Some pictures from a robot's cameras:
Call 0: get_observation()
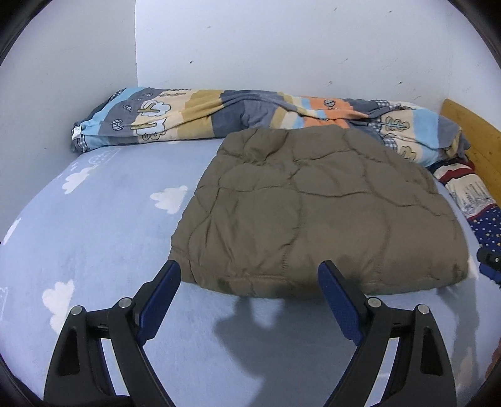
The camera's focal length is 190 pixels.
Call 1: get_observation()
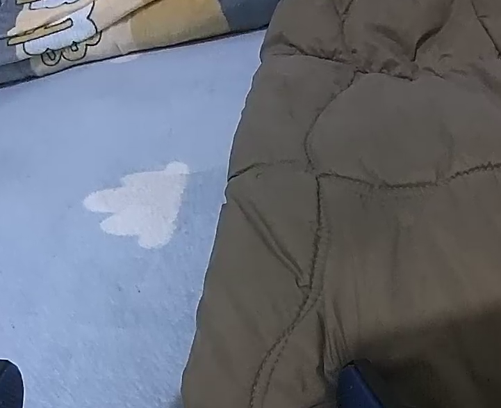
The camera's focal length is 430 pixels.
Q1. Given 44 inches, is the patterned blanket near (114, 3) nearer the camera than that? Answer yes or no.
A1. yes

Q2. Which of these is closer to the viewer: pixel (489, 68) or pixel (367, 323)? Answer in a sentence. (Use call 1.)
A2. In the depth comparison of pixel (489, 68) and pixel (367, 323), the closer one is pixel (367, 323).

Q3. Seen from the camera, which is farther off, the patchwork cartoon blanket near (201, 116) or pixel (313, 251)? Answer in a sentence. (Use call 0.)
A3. Of the patchwork cartoon blanket near (201, 116) and pixel (313, 251), the more remote from the camera is the patchwork cartoon blanket near (201, 116).

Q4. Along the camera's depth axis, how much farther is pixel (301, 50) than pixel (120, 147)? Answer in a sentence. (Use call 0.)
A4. Along the optical axis, pixel (301, 50) is offset behind pixel (120, 147) by 5.1 inches.

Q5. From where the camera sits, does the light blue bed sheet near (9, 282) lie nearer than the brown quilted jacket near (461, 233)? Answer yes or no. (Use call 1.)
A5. no

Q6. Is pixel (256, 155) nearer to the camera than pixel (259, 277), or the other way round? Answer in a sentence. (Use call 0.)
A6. Of pixel (259, 277) and pixel (256, 155), the camera is closer to pixel (259, 277).

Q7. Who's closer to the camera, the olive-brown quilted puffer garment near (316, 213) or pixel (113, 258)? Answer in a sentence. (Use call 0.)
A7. Comparing the olive-brown quilted puffer garment near (316, 213) with pixel (113, 258), the nearer to the camera is the olive-brown quilted puffer garment near (316, 213).

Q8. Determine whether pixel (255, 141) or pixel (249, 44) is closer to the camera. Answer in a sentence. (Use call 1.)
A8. Measured from the camera, the closer of pixel (255, 141) and pixel (249, 44) is pixel (255, 141).

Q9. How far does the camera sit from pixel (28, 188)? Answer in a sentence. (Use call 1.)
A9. Pixel (28, 188) lies at roughly 12.5 inches from the camera.

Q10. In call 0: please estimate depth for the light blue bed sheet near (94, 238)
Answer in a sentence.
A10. The light blue bed sheet near (94, 238) appears at a camera distance of 10.3 inches.

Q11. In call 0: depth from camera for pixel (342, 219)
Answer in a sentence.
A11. Pixel (342, 219) appears at a camera distance of 7.5 inches.

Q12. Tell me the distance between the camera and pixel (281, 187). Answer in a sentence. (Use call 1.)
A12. Measured from the camera, pixel (281, 187) is 6.1 inches away.

